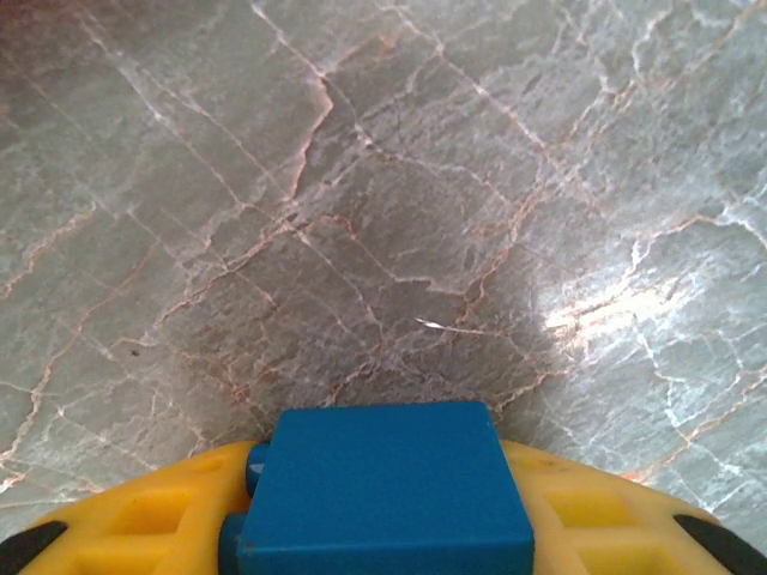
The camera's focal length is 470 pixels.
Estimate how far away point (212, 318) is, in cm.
8.3
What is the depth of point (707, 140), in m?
0.074
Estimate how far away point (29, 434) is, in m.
0.090
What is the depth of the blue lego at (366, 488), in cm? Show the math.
Real size ≈ 3.8 cm
Edge pixels: (254, 488), (515, 488)
Size in pixels = 515 - 254 = 261 px
Distance = focal length · real size / size in pixels = 470 · 3.8 / 261 = 6.8 cm
